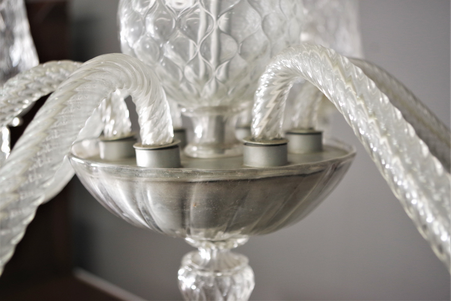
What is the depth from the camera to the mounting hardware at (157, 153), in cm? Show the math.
Opposite edges: (135, 155), (180, 153)
Actual size across the view ≈ 3.9 cm
Apparent size = √((180 − 135)² + (155 − 153)²) = 45 px
Focal length ≈ 580 px
Distance from the camera = focal length × actual size / apparent size = 580 × 3.9 / 45 = 50.3 cm
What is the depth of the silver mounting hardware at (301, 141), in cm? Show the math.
Opposite edges: (285, 138), (322, 138)
Actual size across the view ≈ 3.8 cm
Apparent size = 322 − 285 = 37 px
Distance from the camera = focal length × actual size / apparent size = 580 × 3.8 / 37 = 59.6 cm
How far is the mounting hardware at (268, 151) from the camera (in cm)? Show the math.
Opposite edges: (243, 151), (287, 151)
Actual size across the view ≈ 3.9 cm
Apparent size = 287 − 243 = 44 px
Distance from the camera = focal length × actual size / apparent size = 580 × 3.9 / 44 = 51.4 cm
